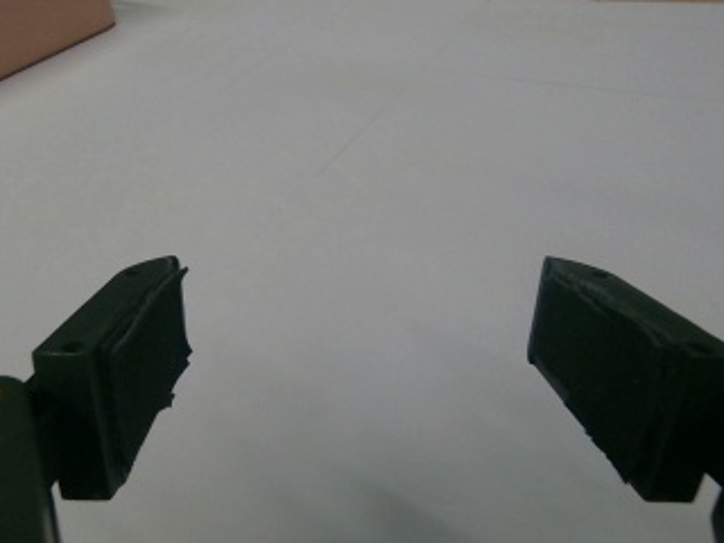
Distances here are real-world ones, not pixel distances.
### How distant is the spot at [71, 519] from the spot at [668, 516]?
Straight line: 152 millimetres.

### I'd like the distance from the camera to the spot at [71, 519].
That's 131 millimetres.

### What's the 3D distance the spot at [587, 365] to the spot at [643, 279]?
118 millimetres

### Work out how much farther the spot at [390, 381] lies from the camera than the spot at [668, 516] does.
Something like 42 millimetres.

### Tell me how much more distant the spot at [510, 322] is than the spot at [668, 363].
Approximately 104 millimetres.

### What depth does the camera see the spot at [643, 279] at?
It's about 185 millimetres away.

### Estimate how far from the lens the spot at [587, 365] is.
The depth is 87 millimetres.

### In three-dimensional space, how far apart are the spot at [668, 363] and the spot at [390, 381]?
It's about 97 millimetres.

